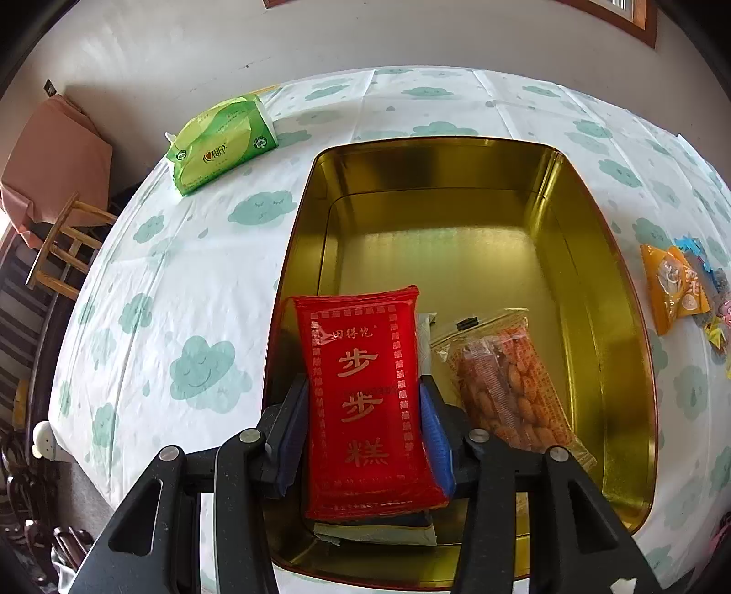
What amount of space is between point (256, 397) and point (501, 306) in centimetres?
15.7

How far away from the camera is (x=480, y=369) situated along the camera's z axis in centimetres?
12.3

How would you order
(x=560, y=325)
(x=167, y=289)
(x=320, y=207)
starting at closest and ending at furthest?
(x=560, y=325) < (x=320, y=207) < (x=167, y=289)

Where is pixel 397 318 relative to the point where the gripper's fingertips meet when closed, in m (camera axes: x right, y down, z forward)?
(0.015, -0.031, -0.004)

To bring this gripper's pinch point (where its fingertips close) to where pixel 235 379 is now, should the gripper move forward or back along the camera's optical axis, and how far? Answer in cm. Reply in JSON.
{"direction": "forward", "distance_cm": 3.4}

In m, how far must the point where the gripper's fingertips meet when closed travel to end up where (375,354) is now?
0.019

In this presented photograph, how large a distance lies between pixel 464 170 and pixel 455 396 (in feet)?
0.505

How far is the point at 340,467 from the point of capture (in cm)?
10.4

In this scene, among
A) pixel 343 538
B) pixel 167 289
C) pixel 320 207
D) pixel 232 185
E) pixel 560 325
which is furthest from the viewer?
pixel 232 185

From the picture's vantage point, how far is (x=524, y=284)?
15.7 centimetres

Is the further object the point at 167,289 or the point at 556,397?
the point at 167,289

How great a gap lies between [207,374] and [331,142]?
24.8 cm

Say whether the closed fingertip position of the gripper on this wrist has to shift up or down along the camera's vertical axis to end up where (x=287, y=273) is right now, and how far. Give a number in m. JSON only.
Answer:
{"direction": "up", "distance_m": 0.053}

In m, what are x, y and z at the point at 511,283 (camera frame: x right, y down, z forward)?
(0.091, -0.017, 0.158)

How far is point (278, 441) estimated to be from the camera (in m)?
0.077

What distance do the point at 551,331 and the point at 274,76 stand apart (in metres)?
1.333

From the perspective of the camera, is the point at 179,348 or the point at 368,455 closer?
the point at 368,455

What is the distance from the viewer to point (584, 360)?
0.420ft

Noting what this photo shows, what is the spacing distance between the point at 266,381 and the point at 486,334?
4.13 inches

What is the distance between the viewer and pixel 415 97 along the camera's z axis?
283 millimetres

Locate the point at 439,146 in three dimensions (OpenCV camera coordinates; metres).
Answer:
(0.050, -0.110, 0.161)

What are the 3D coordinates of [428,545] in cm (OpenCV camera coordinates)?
(3.1, 11.3, 9.8)

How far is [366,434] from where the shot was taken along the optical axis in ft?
0.355

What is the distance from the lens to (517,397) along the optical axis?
112mm

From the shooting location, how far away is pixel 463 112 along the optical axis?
251 mm

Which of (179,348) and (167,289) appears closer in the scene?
(179,348)
